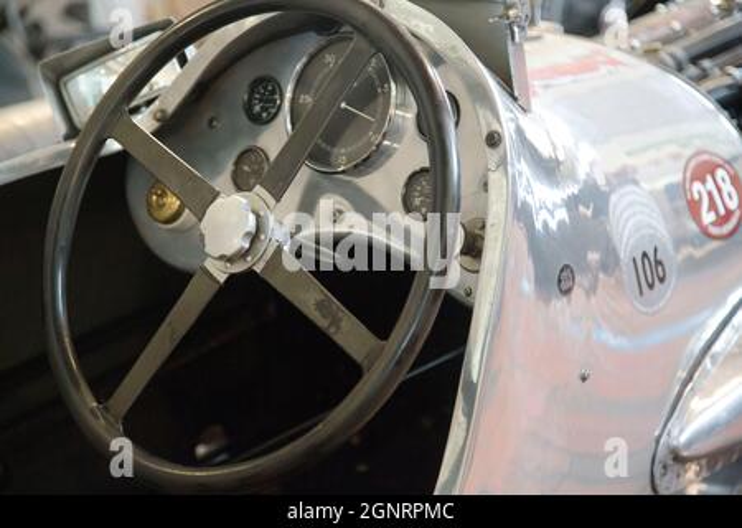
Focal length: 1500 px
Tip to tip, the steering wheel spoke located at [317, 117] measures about 0.17 m.
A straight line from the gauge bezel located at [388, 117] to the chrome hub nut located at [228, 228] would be 0.23 m long.
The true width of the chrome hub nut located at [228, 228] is 0.06 m.
